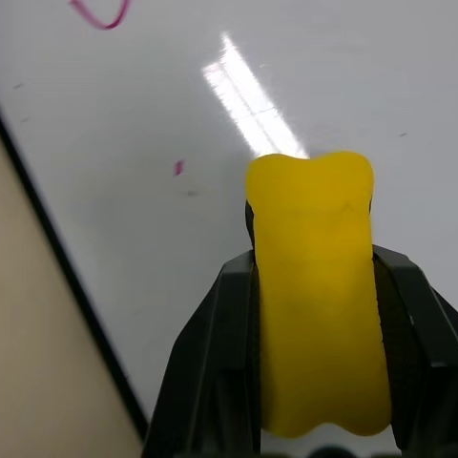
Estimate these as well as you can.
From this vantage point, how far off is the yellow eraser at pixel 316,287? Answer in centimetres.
8.0 centimetres.

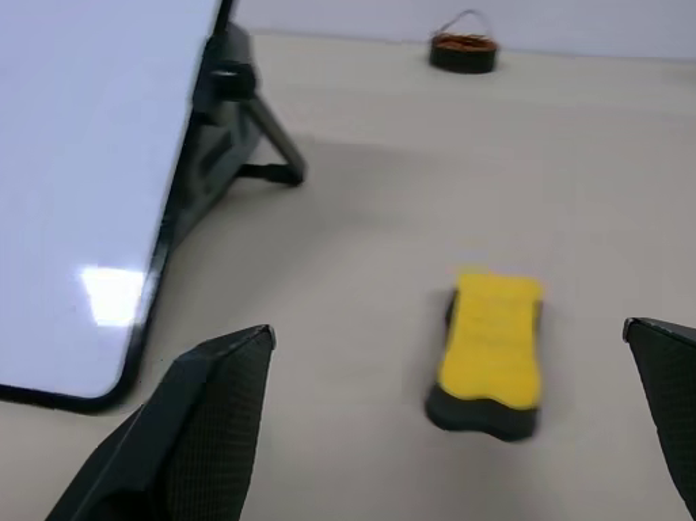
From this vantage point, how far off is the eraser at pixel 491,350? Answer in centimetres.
19.4 centimetres.

